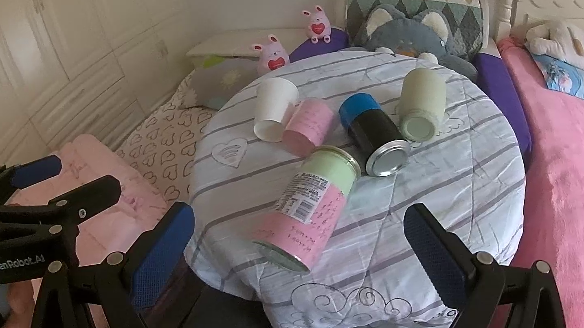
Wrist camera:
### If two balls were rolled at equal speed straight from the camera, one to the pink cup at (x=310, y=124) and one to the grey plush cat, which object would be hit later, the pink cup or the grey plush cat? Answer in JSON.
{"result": "the grey plush cat"}

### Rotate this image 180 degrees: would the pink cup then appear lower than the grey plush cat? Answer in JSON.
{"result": "no"}

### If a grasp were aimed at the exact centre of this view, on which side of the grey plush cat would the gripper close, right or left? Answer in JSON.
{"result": "left"}

